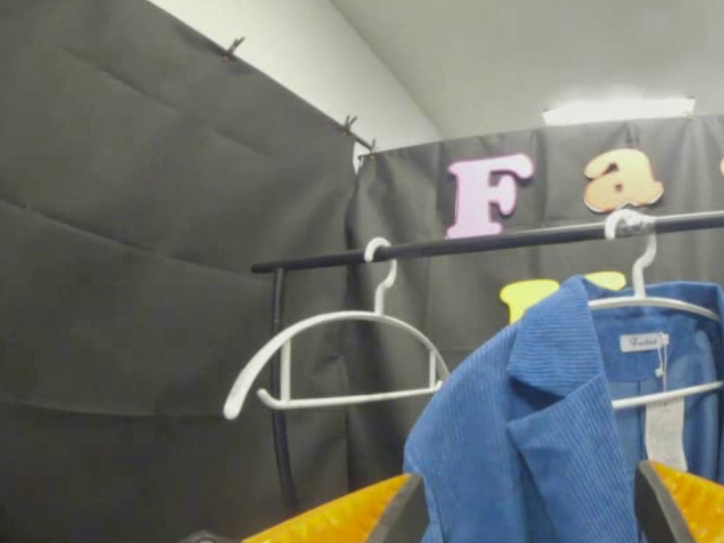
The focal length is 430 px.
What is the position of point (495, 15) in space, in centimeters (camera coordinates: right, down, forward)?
(65.4, -175.4, 204.5)

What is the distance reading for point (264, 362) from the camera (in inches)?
12.78

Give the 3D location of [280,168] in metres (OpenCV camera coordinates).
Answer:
(-0.283, -0.365, 1.340)

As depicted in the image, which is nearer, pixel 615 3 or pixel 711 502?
pixel 711 502

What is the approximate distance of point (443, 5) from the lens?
2061 mm

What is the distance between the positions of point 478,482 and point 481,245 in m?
0.26

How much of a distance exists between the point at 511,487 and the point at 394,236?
1.18 m

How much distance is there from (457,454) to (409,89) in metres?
3.14

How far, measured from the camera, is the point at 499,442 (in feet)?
0.86

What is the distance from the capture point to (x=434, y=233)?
1.32 metres

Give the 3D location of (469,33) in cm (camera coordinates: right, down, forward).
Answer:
(54.5, -170.6, 225.6)

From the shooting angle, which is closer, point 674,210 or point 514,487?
point 514,487

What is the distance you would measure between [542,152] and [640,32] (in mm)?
1688

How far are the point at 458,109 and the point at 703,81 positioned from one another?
6.215 feet

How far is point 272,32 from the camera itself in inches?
67.02

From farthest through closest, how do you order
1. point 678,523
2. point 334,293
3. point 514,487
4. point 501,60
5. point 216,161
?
point 501,60 → point 334,293 → point 216,161 → point 514,487 → point 678,523

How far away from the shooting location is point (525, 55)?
2.33 m

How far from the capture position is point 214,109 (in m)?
1.15

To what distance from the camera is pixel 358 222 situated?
4.895ft

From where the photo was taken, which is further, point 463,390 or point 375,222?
point 375,222

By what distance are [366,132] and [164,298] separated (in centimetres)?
120.7

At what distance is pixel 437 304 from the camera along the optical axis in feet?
3.94

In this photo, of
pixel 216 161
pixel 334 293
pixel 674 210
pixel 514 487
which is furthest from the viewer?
pixel 334 293
